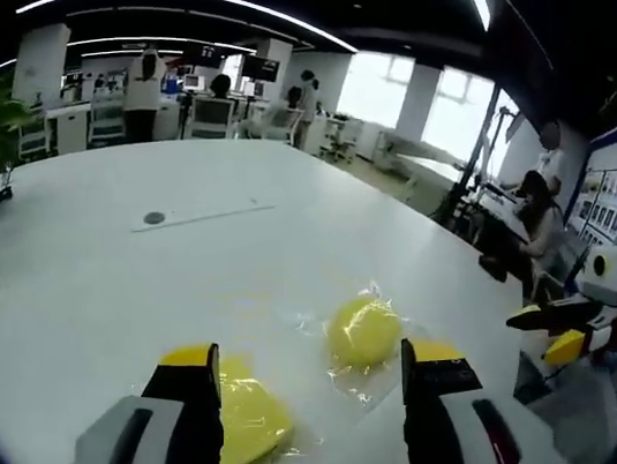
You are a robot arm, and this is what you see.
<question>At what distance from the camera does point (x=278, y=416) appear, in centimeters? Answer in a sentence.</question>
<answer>The camera is separated from point (x=278, y=416) by 14.1 centimeters.</answer>
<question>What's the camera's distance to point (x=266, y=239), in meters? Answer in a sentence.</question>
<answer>From the viewpoint of this photo, point (x=266, y=239) is 0.403 meters away.</answer>
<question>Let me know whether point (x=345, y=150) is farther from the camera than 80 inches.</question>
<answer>Yes</answer>
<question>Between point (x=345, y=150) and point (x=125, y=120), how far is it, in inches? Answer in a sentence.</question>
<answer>The distance from point (x=125, y=120) to point (x=345, y=150) is 155.2 inches.</answer>
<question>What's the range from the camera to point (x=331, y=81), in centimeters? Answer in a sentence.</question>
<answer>The depth of point (x=331, y=81) is 520.2 centimeters.</answer>
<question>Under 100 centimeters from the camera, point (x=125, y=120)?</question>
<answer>No</answer>
